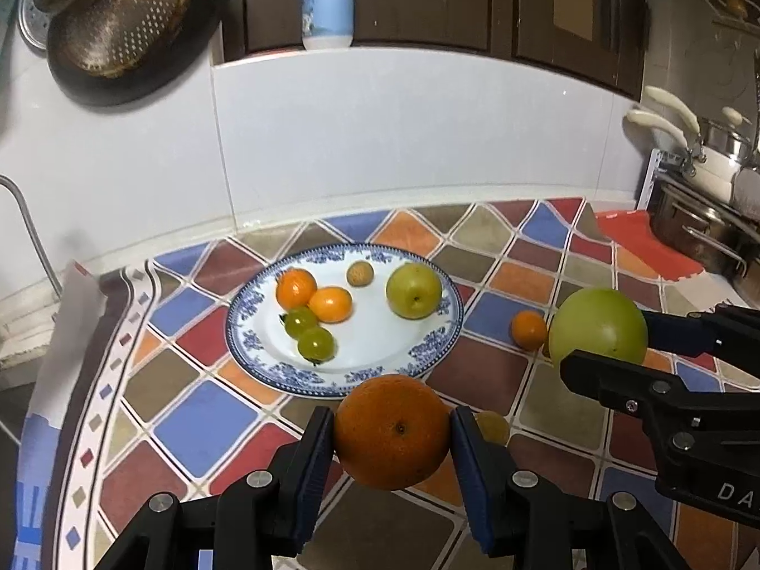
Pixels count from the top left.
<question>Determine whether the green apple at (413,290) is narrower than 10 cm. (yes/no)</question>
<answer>Yes.</answer>
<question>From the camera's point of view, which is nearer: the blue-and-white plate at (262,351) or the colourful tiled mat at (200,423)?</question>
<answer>The colourful tiled mat.</answer>
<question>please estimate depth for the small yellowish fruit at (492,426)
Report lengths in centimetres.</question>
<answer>The camera is 20.0 cm from the small yellowish fruit at (492,426).</answer>
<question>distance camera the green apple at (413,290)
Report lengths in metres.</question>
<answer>Around 0.284 m.</answer>
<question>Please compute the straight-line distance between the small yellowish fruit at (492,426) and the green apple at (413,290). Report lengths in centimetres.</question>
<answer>Roughly 13.2 cm.</answer>
